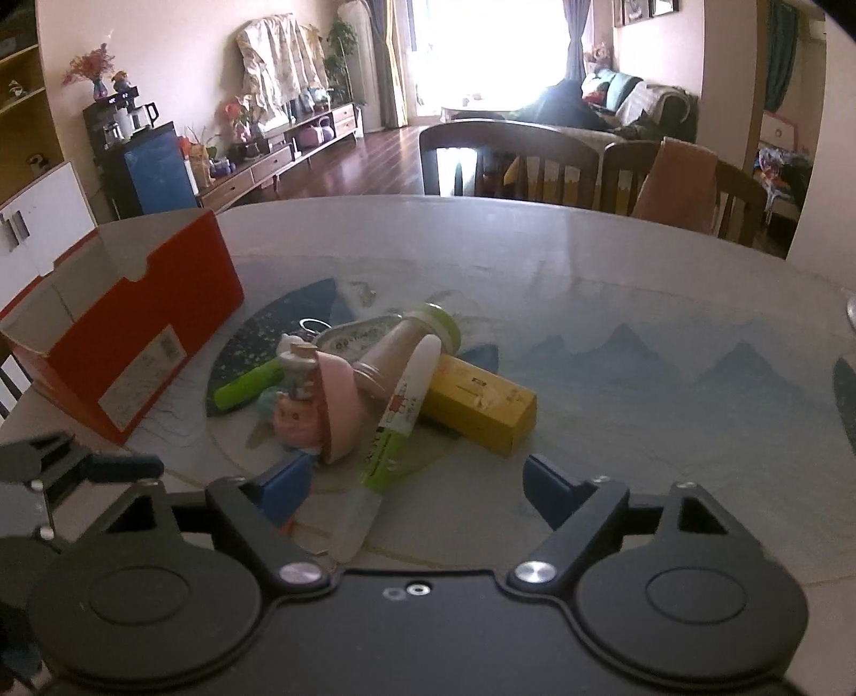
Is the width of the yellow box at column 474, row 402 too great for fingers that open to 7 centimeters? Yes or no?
No
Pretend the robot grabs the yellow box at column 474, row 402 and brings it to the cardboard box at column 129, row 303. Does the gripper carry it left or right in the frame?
left
